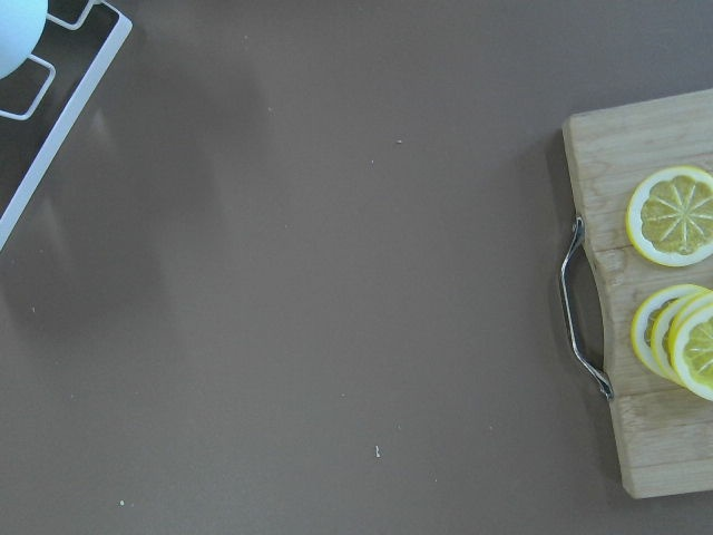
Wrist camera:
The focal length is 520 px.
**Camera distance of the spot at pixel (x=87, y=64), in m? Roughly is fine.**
0.36 metres

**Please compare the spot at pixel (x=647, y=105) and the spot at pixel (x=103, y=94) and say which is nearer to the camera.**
The spot at pixel (x=647, y=105)

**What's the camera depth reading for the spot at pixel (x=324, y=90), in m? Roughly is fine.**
0.34 metres

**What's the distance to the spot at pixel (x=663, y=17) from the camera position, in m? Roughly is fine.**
0.32 metres

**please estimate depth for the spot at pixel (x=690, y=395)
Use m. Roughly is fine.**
0.31 metres

